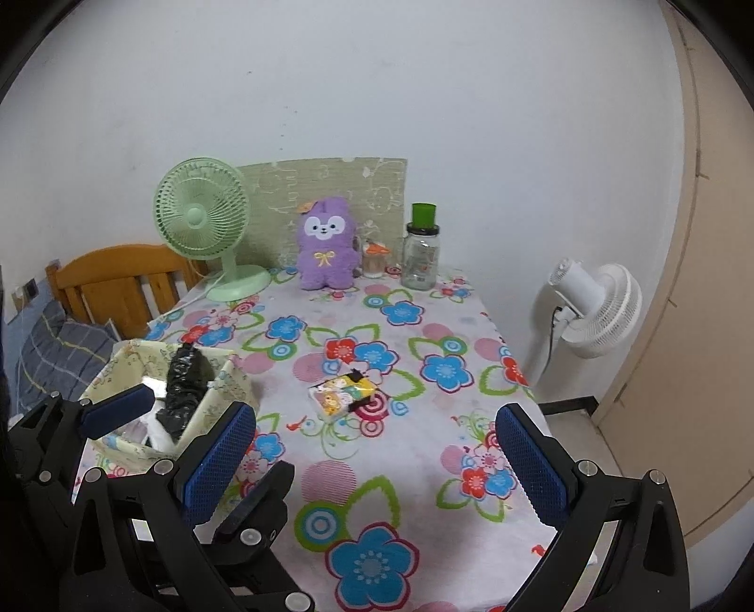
Q1. If only the left half of the picture were blacked out, would the green fan seen at (x=202, y=209) be mostly blacked out too?
A1. Yes.

Q2. Suppose the image is mirrored across its horizontal midline. Is the white fan seen at (x=603, y=309) then left or right of centre?
A2. Right.

Q3. If y grows downward from the top of the photo, does the green fan seen at (x=202, y=209) have a bigger y than the white fan seen at (x=603, y=309)?
A3. No.

Q4. To approach the green fan seen at (x=202, y=209) from the side away from the white fan seen at (x=603, y=309), do I come in from the right or left, in the camera view?
A4. Left.

